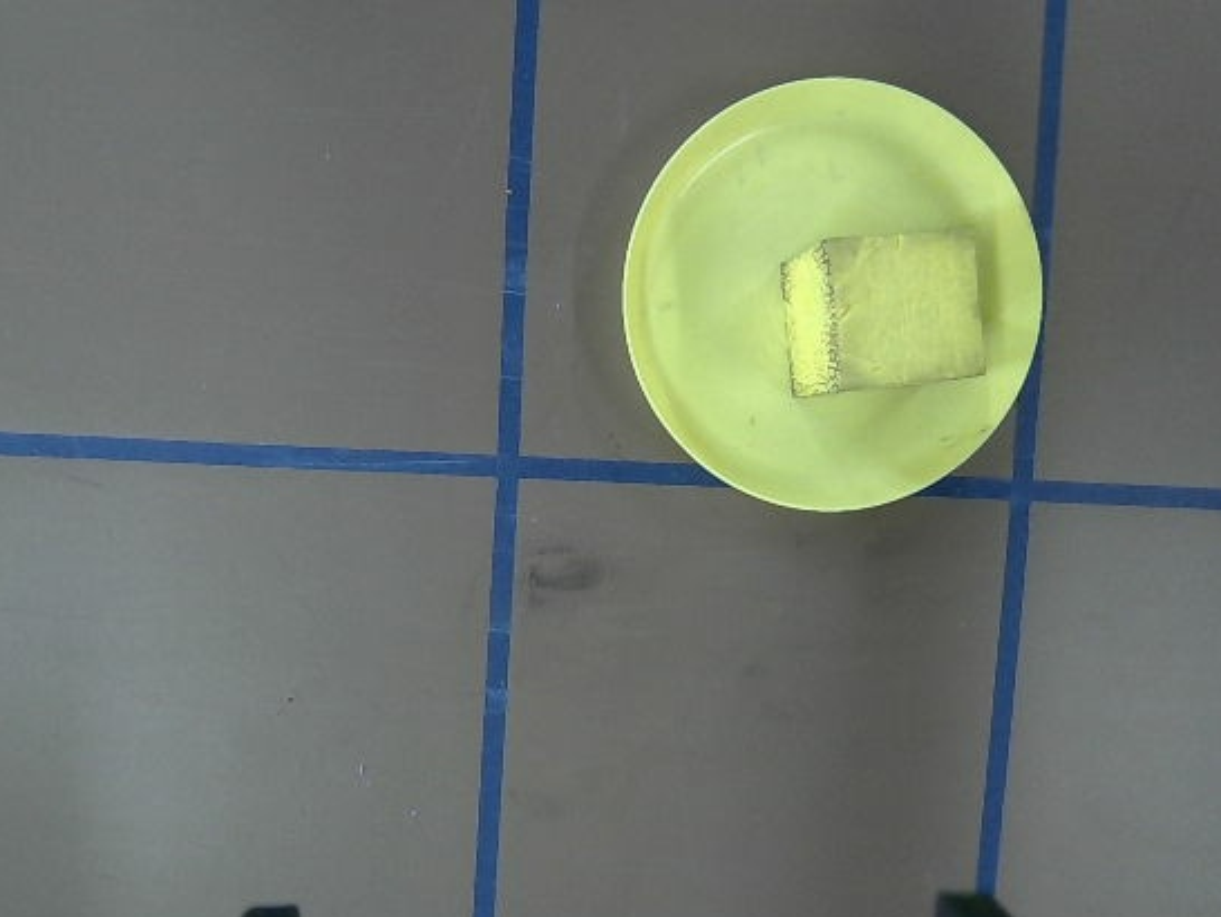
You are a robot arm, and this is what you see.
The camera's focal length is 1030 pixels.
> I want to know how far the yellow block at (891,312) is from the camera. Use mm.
404mm.
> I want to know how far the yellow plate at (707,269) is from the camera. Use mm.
459mm.
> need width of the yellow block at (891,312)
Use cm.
7.8cm.
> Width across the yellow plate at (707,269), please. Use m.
0.185m.
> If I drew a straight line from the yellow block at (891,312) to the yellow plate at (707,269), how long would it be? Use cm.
8.8cm.
